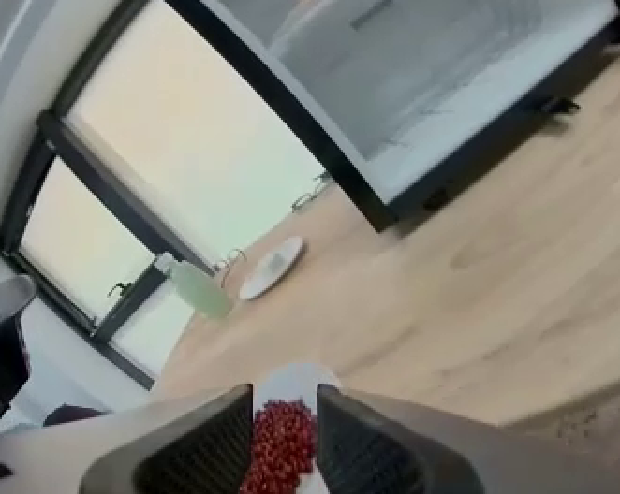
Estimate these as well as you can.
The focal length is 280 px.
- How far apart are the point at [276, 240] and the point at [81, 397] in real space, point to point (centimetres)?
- 156.0 centimetres.
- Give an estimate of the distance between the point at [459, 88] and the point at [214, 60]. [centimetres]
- 92.6 centimetres.
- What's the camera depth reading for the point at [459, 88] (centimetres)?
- 32.8 centimetres.
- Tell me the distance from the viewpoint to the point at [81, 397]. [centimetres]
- 118.4 centimetres.
